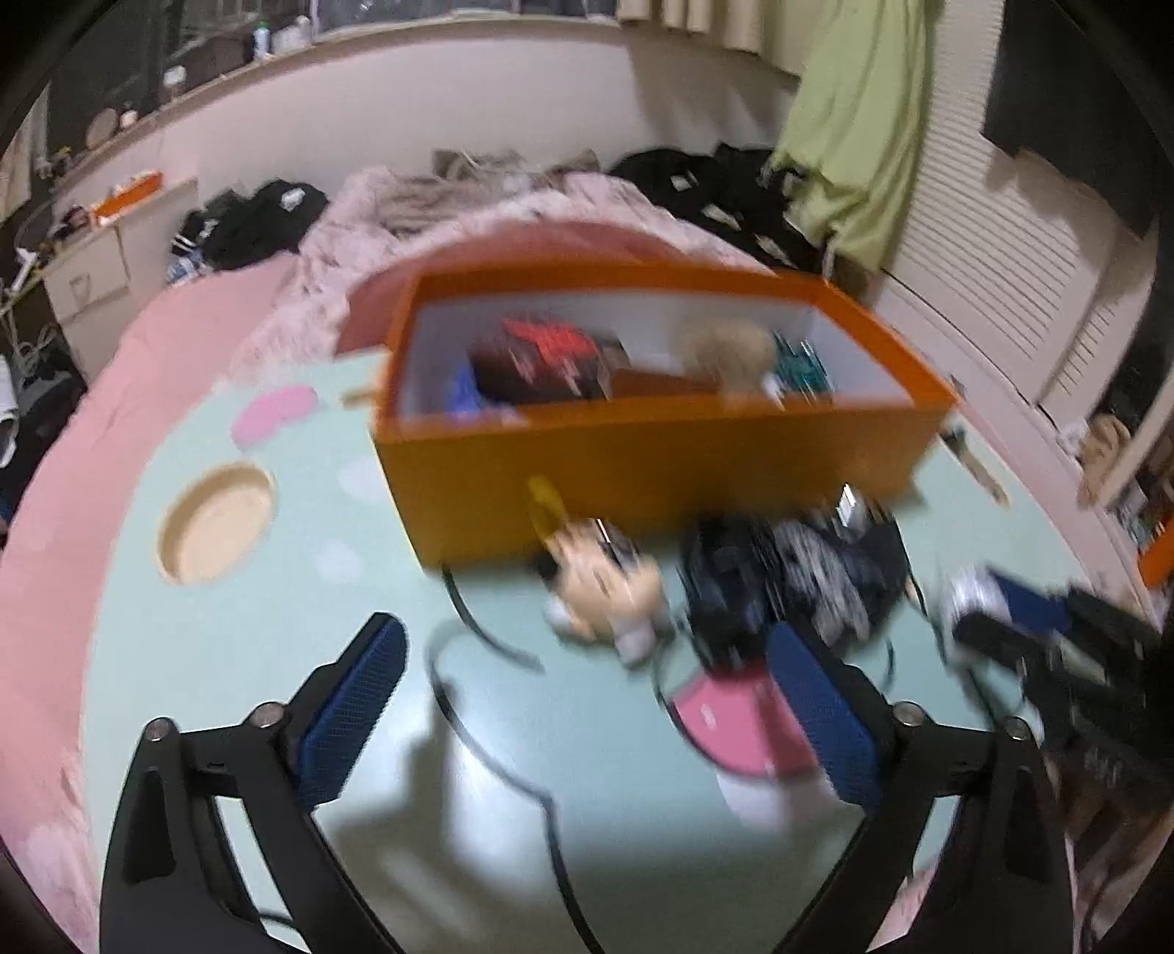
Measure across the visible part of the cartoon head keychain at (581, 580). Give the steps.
True size ≈ 3.6 cm
Opposite edges: (551, 625), (616, 529)
Size in pixels = sqrt((616 - 551)^2 + (625 - 529)^2) = 116 px
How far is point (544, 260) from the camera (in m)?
0.199
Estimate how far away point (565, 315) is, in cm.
21.8
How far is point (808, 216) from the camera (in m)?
0.809
